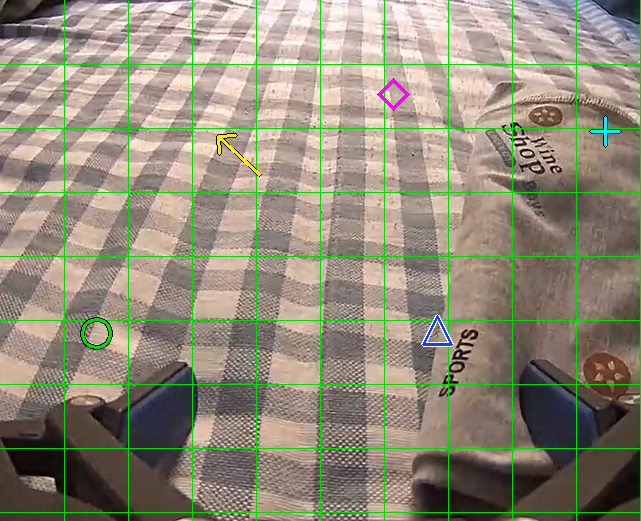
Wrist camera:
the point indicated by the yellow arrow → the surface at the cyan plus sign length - 19.1 centimetres.
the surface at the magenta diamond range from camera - 33.3 centimetres.
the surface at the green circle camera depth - 17.0 centimetres.
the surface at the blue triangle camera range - 18.6 centimetres.
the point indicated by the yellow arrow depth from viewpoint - 27.7 centimetres.
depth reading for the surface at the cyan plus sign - 22.9 centimetres.
